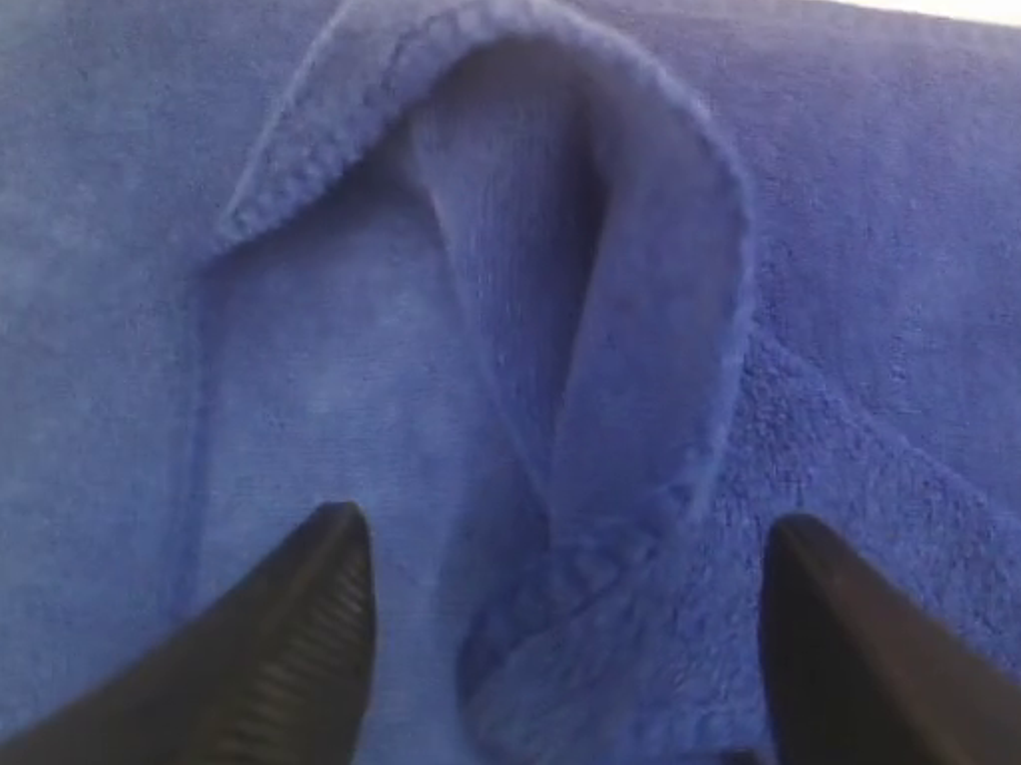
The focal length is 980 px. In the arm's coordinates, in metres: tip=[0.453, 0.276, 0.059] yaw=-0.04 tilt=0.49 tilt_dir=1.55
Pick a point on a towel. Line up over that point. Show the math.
Towel: at (585, 271)
Going straight down, the gripper lands at: (561, 554)
Error right in the picture ≈ 0.003 m
Error up in the picture ≈ 0.048 m
Picture right, in the arm's axes = (cos(yaw), sin(yaw)) = (cos(-0.04), sin(-0.04)) = (0.999, -0.040)
Picture up, in the arm's axes = (-sin(yaw), cos(yaw)) = (0.040, 0.999)
Move = error right × picture right + error up × picture up = 0.003 × (0.999, -0.040) + 0.048 × (0.040, 0.999) = (0.005, 0.048) m
Goal = tip + move = (0.453, 0.276) + (0.005, 0.048) = (0.458, 0.324) m
Distance to move = √(0.005² + 0.048²) = 0.048 m
Lined up to begin with (within 0.02 m)? 0.048 ≥ 0.02, so no
